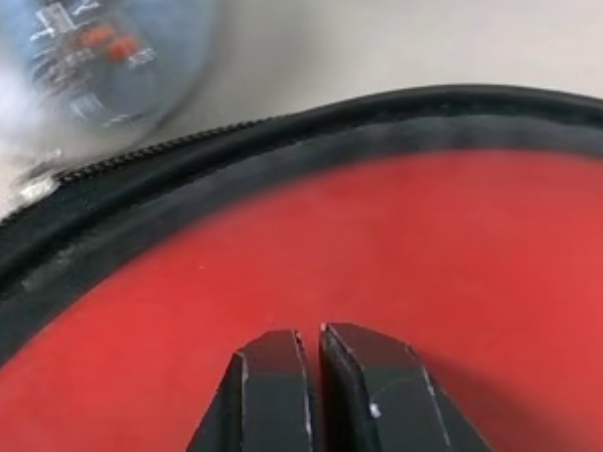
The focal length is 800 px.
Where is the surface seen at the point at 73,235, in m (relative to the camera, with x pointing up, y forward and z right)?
(-0.001, 0.125, -0.036)

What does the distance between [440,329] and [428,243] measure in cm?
1.5

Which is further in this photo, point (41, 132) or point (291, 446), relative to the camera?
point (41, 132)

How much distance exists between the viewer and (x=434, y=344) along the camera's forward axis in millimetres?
112

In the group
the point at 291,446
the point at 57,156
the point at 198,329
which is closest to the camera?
the point at 291,446

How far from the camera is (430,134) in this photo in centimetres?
14.1

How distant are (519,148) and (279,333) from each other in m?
0.062

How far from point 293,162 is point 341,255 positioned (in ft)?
0.073

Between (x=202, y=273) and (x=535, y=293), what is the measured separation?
0.049 metres

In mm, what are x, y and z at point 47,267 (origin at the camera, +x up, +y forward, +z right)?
(-6, 122, -40)

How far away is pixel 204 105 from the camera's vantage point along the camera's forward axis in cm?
18.1

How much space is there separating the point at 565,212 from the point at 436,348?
0.030 m

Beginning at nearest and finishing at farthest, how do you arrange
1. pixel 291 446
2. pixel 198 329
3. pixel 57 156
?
pixel 291 446 → pixel 198 329 → pixel 57 156

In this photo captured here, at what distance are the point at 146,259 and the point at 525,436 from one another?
0.061 meters

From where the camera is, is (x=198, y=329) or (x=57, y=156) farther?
(x=57, y=156)

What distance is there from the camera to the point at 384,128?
142 millimetres

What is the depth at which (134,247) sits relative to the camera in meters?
0.127

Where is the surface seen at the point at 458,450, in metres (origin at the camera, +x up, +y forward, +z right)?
(-0.020, 0.073, 0.014)

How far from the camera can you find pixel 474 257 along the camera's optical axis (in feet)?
0.390

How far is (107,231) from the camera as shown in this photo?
0.418ft

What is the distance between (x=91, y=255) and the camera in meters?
0.125

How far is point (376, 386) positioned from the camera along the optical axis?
79 millimetres
